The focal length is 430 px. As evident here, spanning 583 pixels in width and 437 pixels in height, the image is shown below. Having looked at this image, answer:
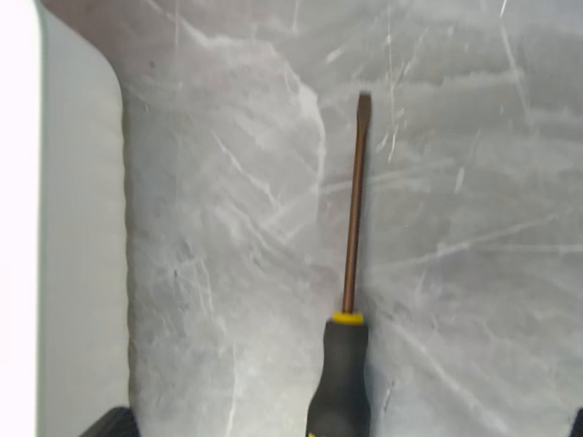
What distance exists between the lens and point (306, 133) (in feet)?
0.712

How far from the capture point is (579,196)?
0.171m

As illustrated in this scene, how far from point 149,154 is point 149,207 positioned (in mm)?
27

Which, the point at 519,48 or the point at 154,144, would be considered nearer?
the point at 519,48

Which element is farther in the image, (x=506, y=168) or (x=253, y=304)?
(x=253, y=304)

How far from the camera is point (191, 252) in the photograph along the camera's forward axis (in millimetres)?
230

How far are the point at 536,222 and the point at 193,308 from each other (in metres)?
0.168

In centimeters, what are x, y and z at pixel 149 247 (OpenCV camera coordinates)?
(-7.1, 1.3, 23.7)

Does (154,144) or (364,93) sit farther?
(154,144)

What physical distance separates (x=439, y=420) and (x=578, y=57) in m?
0.168

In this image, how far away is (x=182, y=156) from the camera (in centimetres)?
23.8

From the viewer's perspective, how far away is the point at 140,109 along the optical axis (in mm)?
251

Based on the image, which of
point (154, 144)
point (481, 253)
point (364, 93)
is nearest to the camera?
point (481, 253)

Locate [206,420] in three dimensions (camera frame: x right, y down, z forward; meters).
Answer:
(-0.037, 0.088, 0.217)

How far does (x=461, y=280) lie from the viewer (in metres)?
0.184

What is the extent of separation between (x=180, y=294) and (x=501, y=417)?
0.522 feet

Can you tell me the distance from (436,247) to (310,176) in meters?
0.070

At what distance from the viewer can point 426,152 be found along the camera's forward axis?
196 mm

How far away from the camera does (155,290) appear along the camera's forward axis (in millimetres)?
233

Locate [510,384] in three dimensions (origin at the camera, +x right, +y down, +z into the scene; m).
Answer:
(0.094, 0.066, 0.174)

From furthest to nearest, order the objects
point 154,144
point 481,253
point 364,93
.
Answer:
point 154,144
point 364,93
point 481,253

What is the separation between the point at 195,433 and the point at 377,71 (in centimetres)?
18.6

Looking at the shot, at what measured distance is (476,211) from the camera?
185 millimetres
